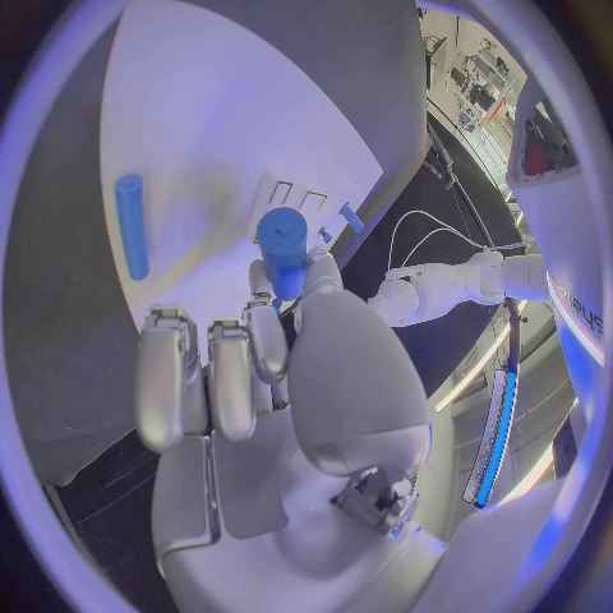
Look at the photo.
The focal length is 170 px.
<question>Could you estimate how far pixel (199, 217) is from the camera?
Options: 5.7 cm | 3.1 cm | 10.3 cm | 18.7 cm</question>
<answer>10.3 cm</answer>
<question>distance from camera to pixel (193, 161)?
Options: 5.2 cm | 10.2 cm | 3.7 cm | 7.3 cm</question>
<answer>7.3 cm</answer>
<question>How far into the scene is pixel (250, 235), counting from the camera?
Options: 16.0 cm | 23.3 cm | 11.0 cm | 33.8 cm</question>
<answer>16.0 cm</answer>
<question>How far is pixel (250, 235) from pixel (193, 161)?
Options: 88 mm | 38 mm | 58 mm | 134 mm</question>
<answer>88 mm</answer>
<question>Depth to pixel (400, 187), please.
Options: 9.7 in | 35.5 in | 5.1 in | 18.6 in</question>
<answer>18.6 in</answer>
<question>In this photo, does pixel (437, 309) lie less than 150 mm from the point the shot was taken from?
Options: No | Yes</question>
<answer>No</answer>
